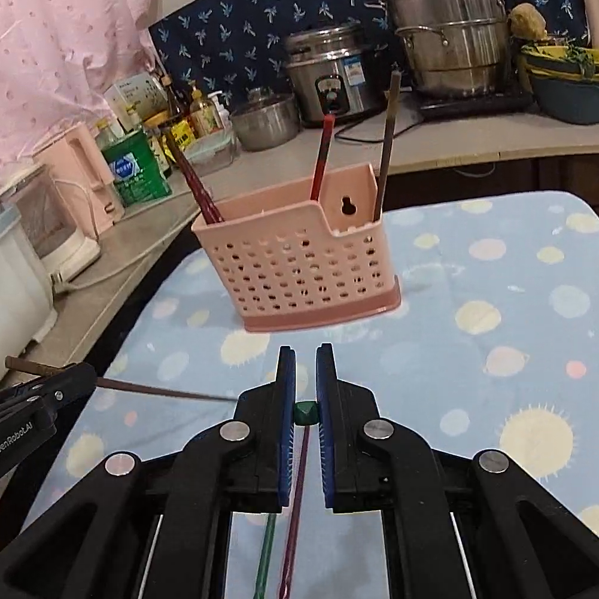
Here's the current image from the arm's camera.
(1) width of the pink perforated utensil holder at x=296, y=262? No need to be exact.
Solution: 18 cm
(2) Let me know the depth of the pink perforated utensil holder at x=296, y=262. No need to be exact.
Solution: 36 cm
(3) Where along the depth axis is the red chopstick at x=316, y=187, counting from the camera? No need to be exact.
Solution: 32 cm
